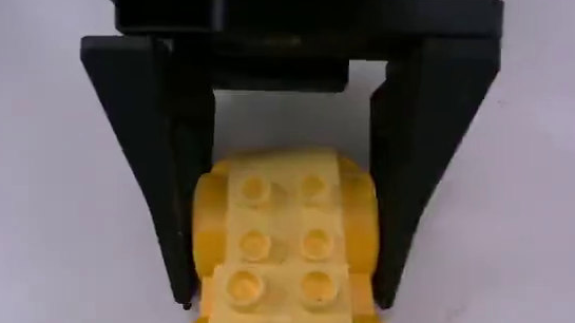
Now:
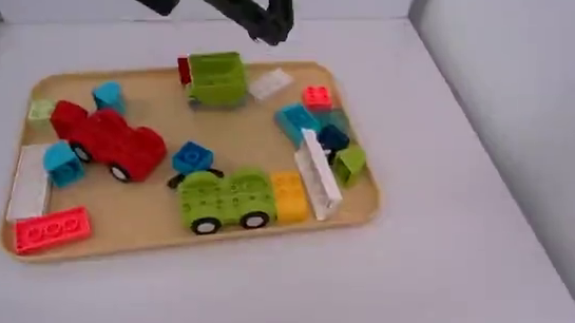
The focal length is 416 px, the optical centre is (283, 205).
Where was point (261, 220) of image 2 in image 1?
out of view
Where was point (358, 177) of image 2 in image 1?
out of view
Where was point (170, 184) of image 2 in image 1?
out of view
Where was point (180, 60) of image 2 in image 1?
out of view
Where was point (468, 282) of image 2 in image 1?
out of view
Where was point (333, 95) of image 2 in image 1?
out of view
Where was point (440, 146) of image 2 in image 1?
out of view
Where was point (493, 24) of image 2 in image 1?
out of view
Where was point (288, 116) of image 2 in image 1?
out of view
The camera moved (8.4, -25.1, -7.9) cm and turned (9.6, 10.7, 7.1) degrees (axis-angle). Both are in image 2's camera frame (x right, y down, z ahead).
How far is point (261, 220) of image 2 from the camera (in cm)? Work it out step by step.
Same point in image 1: out of view, so can't triangulate
Depth by eye: about 41.3 cm
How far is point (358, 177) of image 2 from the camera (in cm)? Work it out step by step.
Same point in image 1: out of view, so can't triangulate
Depth by eye: about 47.1 cm
